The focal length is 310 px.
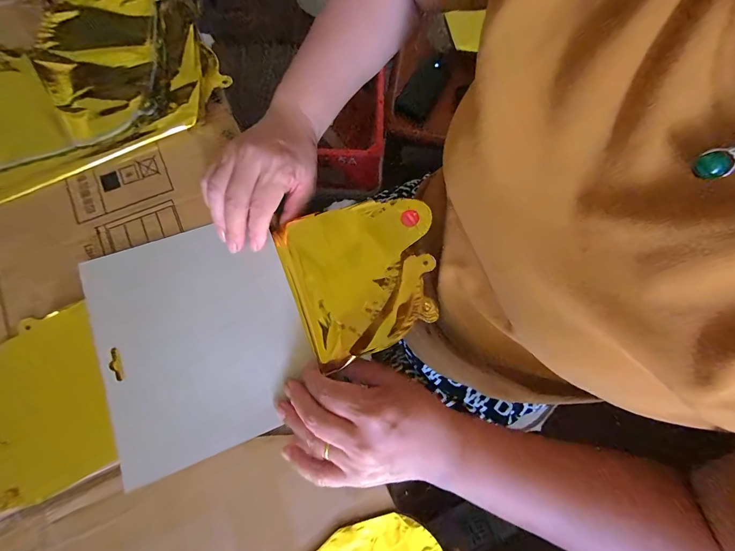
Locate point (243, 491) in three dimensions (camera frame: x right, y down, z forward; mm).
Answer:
(-99, 172, 250)

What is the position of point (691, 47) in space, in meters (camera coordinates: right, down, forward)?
(0.124, -0.088, 0.120)

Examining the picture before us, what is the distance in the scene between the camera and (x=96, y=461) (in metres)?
0.253

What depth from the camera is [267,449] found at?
25.4cm

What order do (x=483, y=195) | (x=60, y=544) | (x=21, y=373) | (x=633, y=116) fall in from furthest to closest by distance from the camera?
(x=21, y=373) > (x=60, y=544) > (x=483, y=195) > (x=633, y=116)

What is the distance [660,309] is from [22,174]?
0.504 m

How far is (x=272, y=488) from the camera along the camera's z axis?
24.9cm

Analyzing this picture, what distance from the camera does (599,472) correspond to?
0.210 meters

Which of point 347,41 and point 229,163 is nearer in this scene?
point 229,163

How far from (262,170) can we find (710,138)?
0.847 feet

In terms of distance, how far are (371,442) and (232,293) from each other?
7.42 inches

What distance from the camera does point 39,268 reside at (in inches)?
11.18

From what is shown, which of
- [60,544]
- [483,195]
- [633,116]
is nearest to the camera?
[633,116]

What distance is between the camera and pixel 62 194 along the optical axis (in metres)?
0.299

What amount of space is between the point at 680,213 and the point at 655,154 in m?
0.028

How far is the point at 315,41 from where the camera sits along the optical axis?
28.9 cm

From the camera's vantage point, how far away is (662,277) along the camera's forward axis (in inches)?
5.45

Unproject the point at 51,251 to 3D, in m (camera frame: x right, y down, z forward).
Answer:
(-0.291, -0.022, 0.288)

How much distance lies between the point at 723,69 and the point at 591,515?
255mm

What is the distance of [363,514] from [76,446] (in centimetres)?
24.0

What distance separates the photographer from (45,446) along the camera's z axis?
0.254m

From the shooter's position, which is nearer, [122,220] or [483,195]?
[483,195]

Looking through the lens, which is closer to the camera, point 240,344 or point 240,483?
point 240,483
